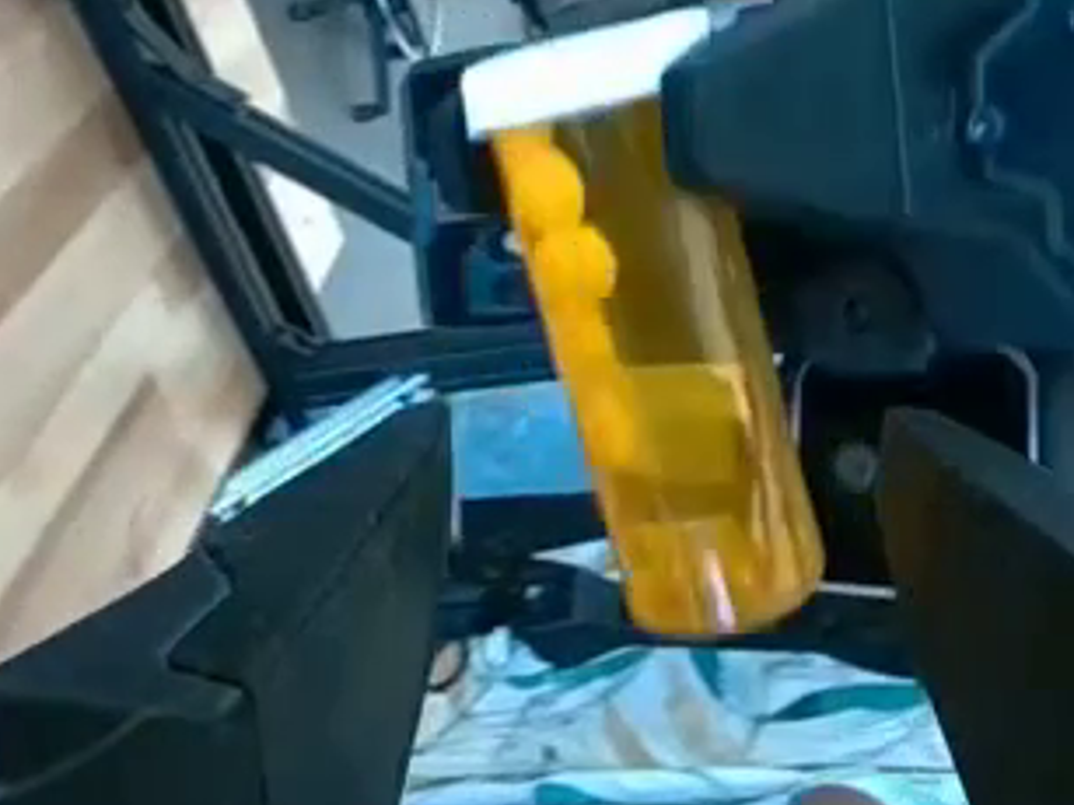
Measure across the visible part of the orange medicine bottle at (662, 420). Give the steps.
Physical size: about 8.0 cm
Edges: (580, 34), (707, 633)
Size in pixels = sqrt((707 - 580)^2 + (633 - 34)^2) = 612 px
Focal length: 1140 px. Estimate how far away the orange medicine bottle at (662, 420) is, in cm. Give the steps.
Distance from the camera = focal length * physical size / size in pixels = 1140 * 8.0 / 612 = 14.9 cm
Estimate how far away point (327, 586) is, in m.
0.068
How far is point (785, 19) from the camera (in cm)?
14.6
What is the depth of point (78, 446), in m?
0.564
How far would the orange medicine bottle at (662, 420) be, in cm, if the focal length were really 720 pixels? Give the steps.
Distance from the camera = focal length * physical size / size in pixels = 720 * 8.0 / 612 = 9.4 cm
